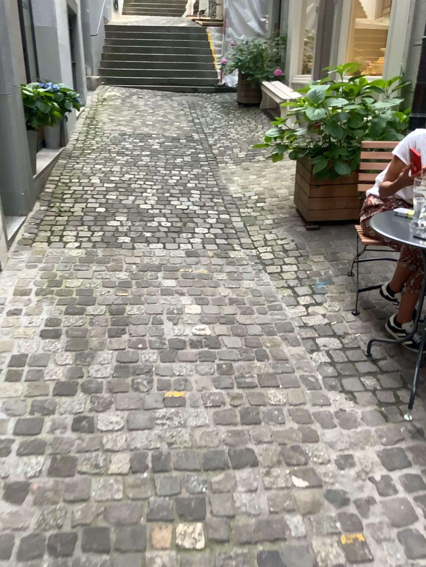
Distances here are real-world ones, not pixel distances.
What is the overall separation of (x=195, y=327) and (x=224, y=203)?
6.47ft

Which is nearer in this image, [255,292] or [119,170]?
[255,292]

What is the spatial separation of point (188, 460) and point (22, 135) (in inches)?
114

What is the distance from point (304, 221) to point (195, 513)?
2622 mm

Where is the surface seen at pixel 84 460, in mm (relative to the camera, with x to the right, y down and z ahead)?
(-463, 665, 1704)

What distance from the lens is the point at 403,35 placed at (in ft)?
11.2

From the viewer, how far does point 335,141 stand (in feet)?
10.9

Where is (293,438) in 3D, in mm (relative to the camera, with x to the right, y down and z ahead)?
(323, 646, 1882)

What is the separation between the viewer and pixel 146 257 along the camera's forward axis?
3.26 metres

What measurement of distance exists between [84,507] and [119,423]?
0.38 meters

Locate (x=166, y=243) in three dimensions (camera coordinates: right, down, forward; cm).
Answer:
(-34, -25, 347)

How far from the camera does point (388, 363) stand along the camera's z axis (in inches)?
91.2

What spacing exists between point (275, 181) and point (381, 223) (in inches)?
115

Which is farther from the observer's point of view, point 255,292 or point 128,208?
point 128,208

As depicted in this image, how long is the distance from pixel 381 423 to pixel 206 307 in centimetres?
113

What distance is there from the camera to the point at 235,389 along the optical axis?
2107 mm

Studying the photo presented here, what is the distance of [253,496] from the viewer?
1630mm

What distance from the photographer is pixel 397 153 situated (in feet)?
7.60

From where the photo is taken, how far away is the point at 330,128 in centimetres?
326

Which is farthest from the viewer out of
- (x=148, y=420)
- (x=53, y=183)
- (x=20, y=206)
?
(x=53, y=183)

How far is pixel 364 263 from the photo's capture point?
3.16 metres

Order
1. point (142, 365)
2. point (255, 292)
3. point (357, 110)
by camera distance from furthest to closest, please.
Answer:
point (357, 110) > point (255, 292) > point (142, 365)

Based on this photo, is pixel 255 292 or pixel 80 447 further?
pixel 255 292
